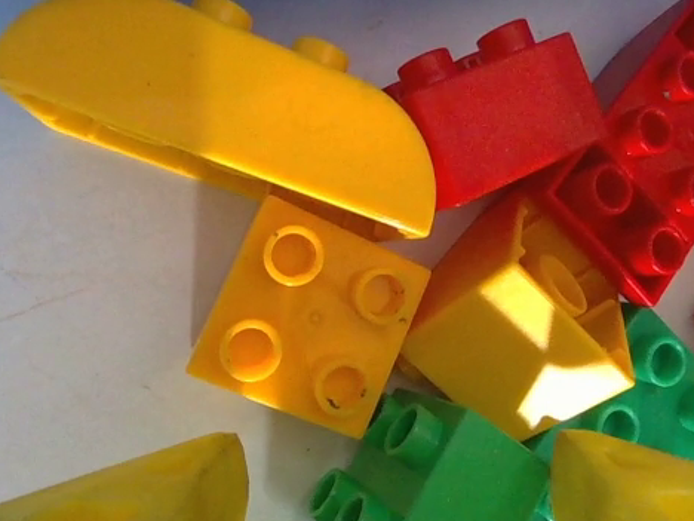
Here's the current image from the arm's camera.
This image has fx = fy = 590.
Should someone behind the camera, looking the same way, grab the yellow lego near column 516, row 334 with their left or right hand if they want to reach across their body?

left

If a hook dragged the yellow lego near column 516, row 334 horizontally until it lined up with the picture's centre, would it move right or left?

left

